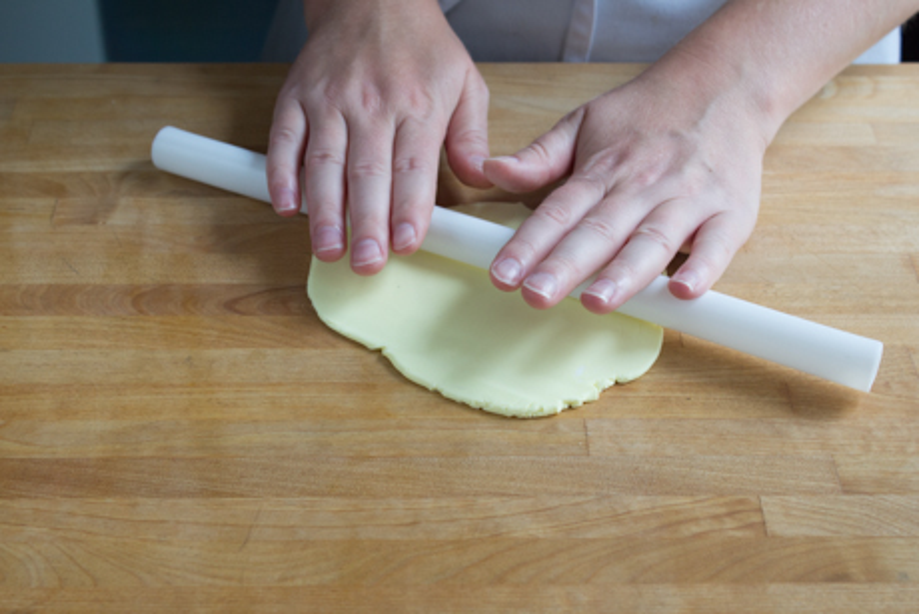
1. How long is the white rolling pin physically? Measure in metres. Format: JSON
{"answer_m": 0.355}
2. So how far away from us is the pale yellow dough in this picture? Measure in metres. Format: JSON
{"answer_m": 0.580}
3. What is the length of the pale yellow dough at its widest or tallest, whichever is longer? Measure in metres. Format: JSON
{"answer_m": 0.169}
